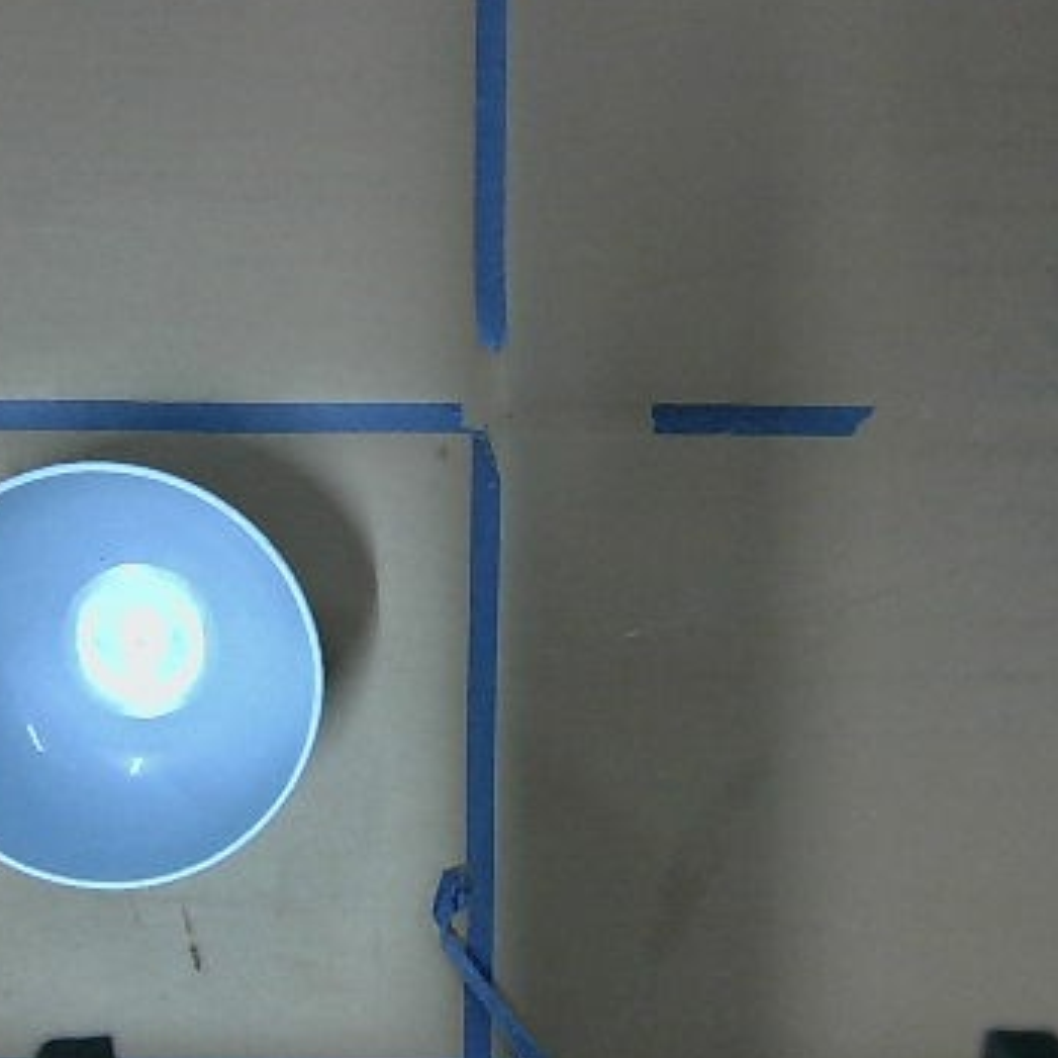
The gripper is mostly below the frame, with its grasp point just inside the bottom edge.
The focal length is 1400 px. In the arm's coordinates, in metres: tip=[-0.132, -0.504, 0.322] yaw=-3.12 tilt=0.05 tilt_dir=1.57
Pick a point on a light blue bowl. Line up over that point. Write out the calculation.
Light blue bowl: at (101, 677)
Going straight down, the gripper lands at: (484, 561)
Error right in the picture: about -0.134 m
Error up in the picture: about -0.039 m
Picture right, in the arm's axes = (cos(yaw), sin(yaw)) = (cos(-3.12), sin(-3.12)) = (-1.000, -0.022)
Picture up, in the arm's axes = (-sin(yaw), cos(yaw)) = (0.022, -1.000)
Move = error right * picture right + error up * picture up = -0.134 * (-1.000, -0.022) + (-0.039) * (0.022, -1.000) = (0.133, 0.042) m
Target = tip + move = (-0.132, -0.504) + (0.133, 0.042) = (0.001, -0.462) m
Distance to move = sqrt(0.133^2 + 0.042^2) = 0.139 m
Lined up before moving (within 0.02 m)? 0.139 >= 0.02, so no
